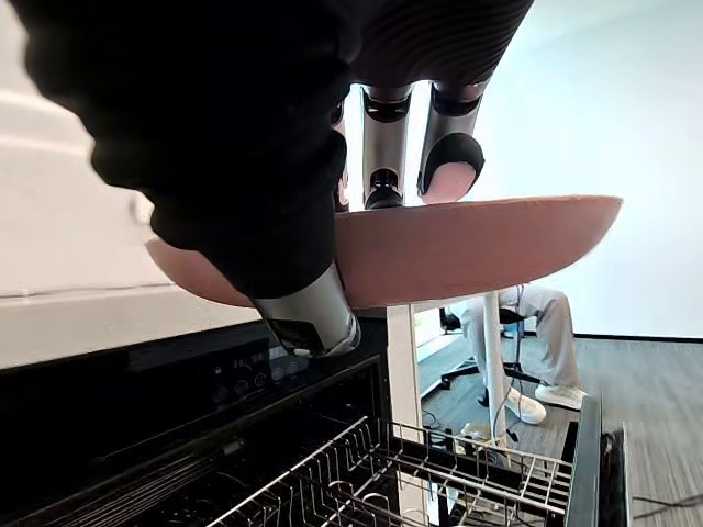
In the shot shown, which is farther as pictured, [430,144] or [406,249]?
[430,144]

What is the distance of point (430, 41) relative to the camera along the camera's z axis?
73 millimetres

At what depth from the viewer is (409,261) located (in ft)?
0.31

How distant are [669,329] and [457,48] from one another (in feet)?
10.41

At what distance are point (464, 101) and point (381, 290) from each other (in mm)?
73

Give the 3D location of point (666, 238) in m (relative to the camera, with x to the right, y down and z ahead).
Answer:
(2.186, -0.243, 2.229)

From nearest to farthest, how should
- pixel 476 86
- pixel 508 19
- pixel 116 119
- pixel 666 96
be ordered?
pixel 116 119 → pixel 508 19 → pixel 476 86 → pixel 666 96

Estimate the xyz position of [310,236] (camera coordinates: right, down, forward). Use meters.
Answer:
(-0.007, -0.008, 0.068)

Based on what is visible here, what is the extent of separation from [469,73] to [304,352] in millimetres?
92

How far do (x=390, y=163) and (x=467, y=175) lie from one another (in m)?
0.04

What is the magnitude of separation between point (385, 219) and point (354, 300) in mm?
29

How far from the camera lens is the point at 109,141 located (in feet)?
0.15

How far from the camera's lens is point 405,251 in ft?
0.30

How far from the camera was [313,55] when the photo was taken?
0.04 metres

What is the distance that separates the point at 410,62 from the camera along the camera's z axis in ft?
0.26

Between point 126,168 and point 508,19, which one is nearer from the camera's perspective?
point 126,168

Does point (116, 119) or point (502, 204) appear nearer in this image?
point (116, 119)

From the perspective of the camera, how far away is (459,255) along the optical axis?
0.10 m

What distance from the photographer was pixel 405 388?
0.69m

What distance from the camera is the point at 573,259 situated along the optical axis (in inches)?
3.92

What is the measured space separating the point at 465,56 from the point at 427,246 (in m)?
0.05

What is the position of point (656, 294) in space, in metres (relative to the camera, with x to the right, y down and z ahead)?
(2.169, 0.141, 2.287)

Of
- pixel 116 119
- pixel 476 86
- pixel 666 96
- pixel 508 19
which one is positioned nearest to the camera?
pixel 116 119
